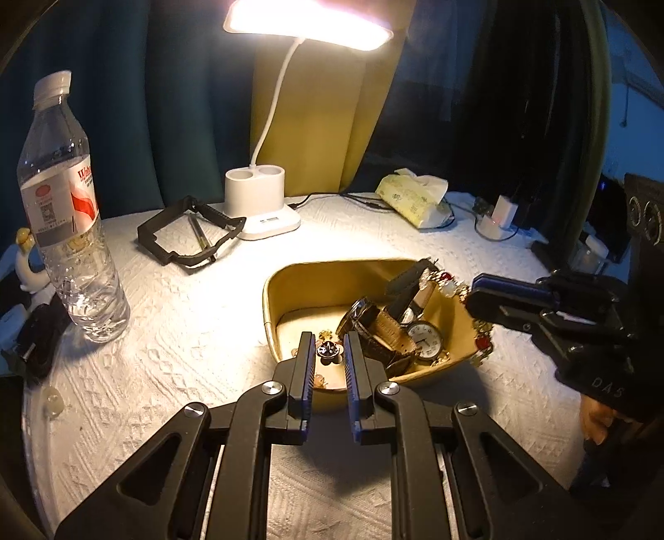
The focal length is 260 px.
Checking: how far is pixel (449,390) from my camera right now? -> I'd say 7.4 inches.
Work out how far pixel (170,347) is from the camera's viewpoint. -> Close to 7.1 inches.
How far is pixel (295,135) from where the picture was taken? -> 14.5 inches.
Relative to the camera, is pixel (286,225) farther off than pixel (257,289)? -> yes
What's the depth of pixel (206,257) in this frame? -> Approximately 10.1 inches.
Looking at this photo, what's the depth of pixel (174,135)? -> 11.4 inches or so.
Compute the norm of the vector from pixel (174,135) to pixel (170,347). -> About 12.0 inches apart.
